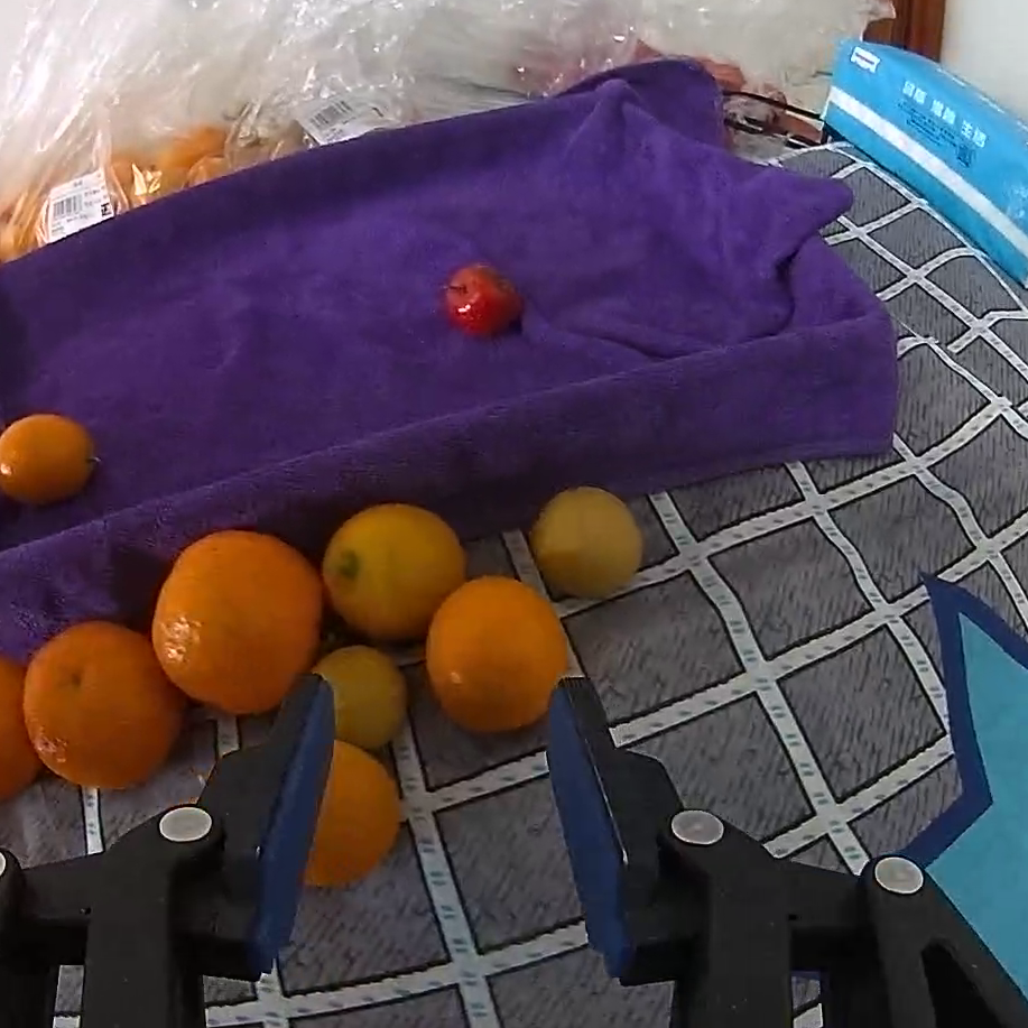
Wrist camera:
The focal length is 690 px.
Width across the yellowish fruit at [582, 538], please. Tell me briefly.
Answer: 2.5 cm
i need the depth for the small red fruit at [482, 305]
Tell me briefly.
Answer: Maybe 21.7 cm.
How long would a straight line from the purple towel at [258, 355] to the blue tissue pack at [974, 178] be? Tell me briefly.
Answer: I get 32.2 cm.
